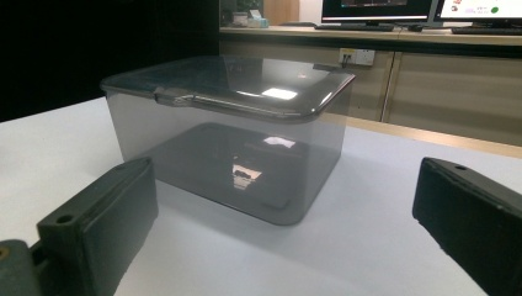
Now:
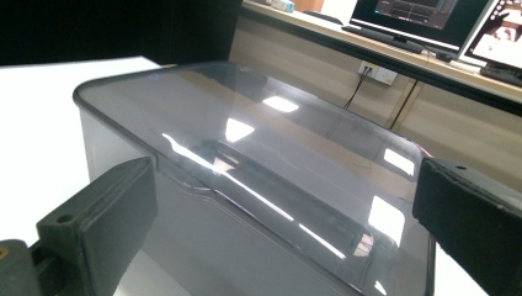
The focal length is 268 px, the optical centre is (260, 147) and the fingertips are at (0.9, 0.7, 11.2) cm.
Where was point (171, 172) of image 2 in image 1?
[164, 98]
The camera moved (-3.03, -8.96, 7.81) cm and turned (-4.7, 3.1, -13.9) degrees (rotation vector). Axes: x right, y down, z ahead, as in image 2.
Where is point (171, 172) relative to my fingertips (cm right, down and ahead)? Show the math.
In image 1: (164, 98)
Lens distortion: small
Without the rotation = (164, 98) rotated by (4.7, -3.1, 13.9) degrees = (163, 49)
Disparity in y = 49 - 172 = -123 px
Pixels from centre = 49 - 147 = -98 px
Depth = (focal length * move down - pixels from centre * move ahead) / disparity = (268 * (-8.96) - (-98) * 7.81) / (-123) = (-2401.28 - (-765.38)) / (-123) = -1635.9 / (-123) = 13.3 cm
Right of the camera = (x - centre x) * depth / focal length = (171 - 260) * 13.3 / 268 = -4.4 cm
Down from the camera = (y - centre y) * depth / focal length = (172 - 147) * 13.3 / 268 = 1.2 cm
From the fingertips = (right, down, depth) - fingertips = (-4.4, 1.2, 13.3) - (0.9, 0.7, 11.2) = (-5.3, 0.5, 2.1) cm
Would the fingertips close on that exact spot? no
